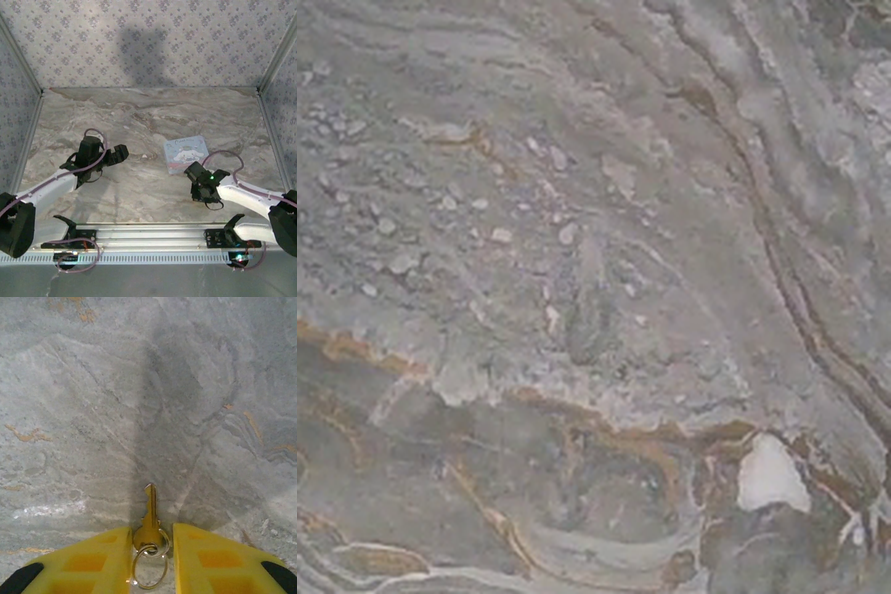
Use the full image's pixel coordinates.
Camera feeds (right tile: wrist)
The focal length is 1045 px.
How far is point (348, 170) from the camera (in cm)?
19.6
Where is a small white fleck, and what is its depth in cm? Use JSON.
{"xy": [772, 475], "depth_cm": 23.8}
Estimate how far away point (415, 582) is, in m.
0.186
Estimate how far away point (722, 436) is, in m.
0.232
